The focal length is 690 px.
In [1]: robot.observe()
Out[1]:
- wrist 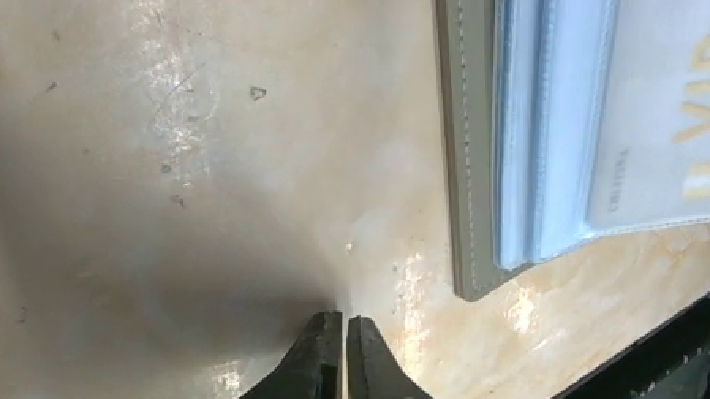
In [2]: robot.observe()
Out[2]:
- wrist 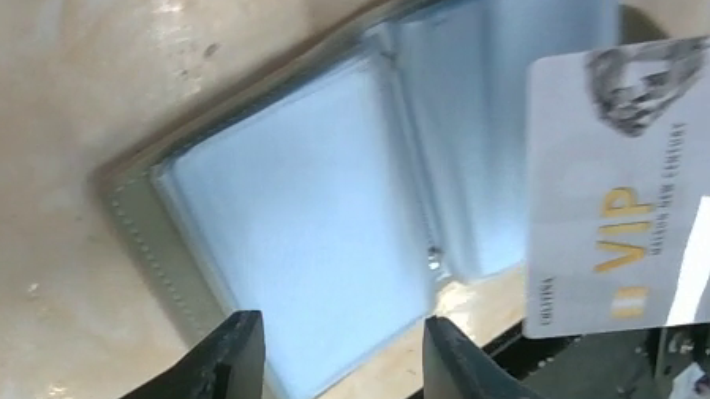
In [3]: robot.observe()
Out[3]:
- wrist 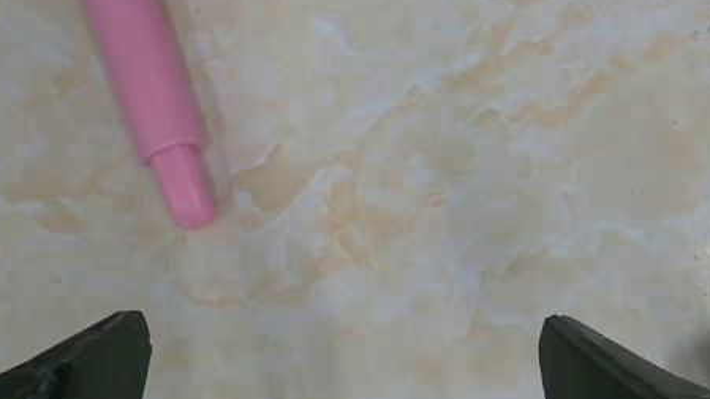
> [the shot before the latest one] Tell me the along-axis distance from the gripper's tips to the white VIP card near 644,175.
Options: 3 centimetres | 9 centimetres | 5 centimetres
3 centimetres
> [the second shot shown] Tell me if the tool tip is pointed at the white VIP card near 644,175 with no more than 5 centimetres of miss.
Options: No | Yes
No
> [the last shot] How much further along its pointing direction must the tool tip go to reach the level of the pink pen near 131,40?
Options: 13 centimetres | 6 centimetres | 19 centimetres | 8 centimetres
19 centimetres
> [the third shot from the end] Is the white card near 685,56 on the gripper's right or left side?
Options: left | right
right
